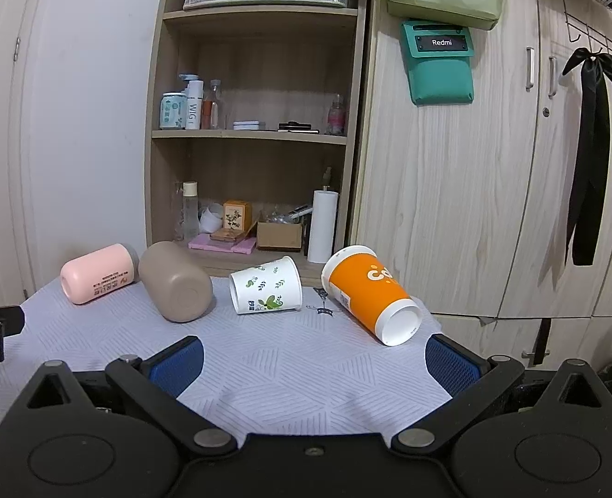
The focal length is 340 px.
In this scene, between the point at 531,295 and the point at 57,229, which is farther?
the point at 57,229

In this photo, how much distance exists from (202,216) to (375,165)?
544mm

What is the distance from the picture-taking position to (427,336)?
1.363 feet

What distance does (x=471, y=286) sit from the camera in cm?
72.3

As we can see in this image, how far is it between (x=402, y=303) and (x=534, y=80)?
2.018ft

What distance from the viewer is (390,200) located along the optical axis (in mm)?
681

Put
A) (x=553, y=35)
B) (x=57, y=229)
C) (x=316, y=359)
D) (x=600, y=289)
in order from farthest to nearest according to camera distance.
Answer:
(x=57, y=229) > (x=600, y=289) > (x=553, y=35) > (x=316, y=359)

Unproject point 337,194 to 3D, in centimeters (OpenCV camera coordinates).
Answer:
(7.6, -13.2, 82.0)

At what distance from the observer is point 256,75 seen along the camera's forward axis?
0.93 m

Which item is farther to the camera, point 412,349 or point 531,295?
point 531,295

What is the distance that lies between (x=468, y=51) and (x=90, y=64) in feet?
4.19

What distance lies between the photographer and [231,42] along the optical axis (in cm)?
88.9

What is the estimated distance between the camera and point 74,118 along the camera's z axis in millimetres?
1059

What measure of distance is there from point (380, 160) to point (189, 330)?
47.9cm

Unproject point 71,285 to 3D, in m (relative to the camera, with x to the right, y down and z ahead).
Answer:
(-0.307, 0.045, 0.374)

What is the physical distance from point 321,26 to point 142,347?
782mm

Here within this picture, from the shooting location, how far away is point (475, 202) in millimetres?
666

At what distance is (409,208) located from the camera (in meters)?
0.68

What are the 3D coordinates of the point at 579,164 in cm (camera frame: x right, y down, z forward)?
(58.1, -18.7, 55.0)

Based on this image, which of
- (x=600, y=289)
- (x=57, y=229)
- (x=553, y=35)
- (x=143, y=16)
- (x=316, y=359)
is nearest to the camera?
(x=316, y=359)

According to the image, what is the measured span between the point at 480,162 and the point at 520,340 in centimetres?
48.5

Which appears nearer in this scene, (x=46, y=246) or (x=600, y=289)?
(x=600, y=289)

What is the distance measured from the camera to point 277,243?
35.27 inches
